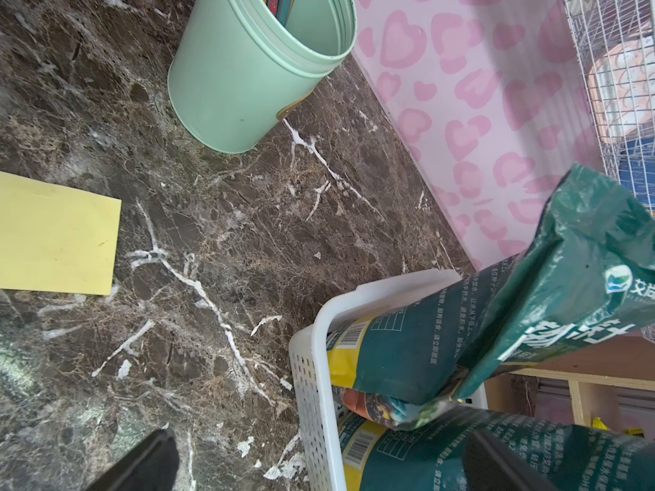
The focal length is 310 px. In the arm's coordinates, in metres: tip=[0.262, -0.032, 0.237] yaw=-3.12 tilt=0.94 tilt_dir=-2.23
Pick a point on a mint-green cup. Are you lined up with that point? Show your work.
Mint-green cup: pixel (246, 67)
Where the gripper would land, going straight down: (151, 381)
Offset right in the picture ≈ 0.017 m
Offset up in the picture ≈ 0.218 m
Picture right, in the arm's axes = (cos(yaw), sin(yaw)) = (cos(-3.12), sin(-3.12)) = (-1.000, -0.022)
Picture up, in the arm's axes = (-sin(yaw), cos(yaw)) = (0.022, -1.000)
Move = offset right * picture right + offset up * picture up = 0.017 * (-1.000, -0.022) + 0.218 * (0.022, -1.000) = (-0.012, -0.218) m
Goal = tip + move = (0.262, -0.032) + (-0.012, -0.218) = (0.250, -0.250) m
Distance to move = sqrt((-0.012)^2 + (-0.218)^2) = 0.218 m
Lined up (within 0.02 m)? 0.218 >= 0.02, so no
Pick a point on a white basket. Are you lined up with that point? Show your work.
White basket: pixel (377, 297)
Where the gripper would land, going straight down: (151, 381)
Offset right in the picture ≈ 0.164 m
Offset up in the picture ≈ 0.068 m
Picture right, in the arm's axes = (cos(yaw), sin(yaw)) = (cos(-3.12), sin(-3.12)) = (-1.000, -0.022)
Picture up, in the arm's axes = (-sin(yaw), cos(yaw)) = (0.022, -1.000)
Move = offset right * picture right + offset up * picture up = 0.164 * (-1.000, -0.022) + 0.068 * (0.022, -1.000) = (-0.163, -0.072) m
Goal = tip + move = (0.262, -0.032) + (-0.163, -0.072) = (0.099, -0.104) m
Distance to move = sqrt((-0.163)^2 + (-0.072)^2) = 0.178 m
Lined up (within 0.02 m)? 0.178 >= 0.02, so no
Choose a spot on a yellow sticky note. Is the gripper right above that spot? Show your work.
Yellow sticky note: pixel (49, 226)
Where the gripper would land, going straight down: (151, 381)
Offset right in the picture ≈ -0.082 m
Offset up in the picture ≈ 0.112 m
Picture right, in the arm's axes = (cos(yaw), sin(yaw)) = (cos(-3.12), sin(-3.12)) = (-1.000, -0.022)
Picture up, in the arm's axes = (-sin(yaw), cos(yaw)) = (0.022, -1.000)
Move = offset right * picture right + offset up * picture up = -0.082 * (-1.000, -0.022) + 0.112 * (0.022, -1.000) = (0.084, -0.110) m
Goal = tip + move = (0.262, -0.032) + (0.084, -0.110) = (0.346, -0.142) m
Distance to move = sqrt(0.084^2 + (-0.110)^2) = 0.138 m
Lined up (within 0.02 m)? 0.138 >= 0.02, so no
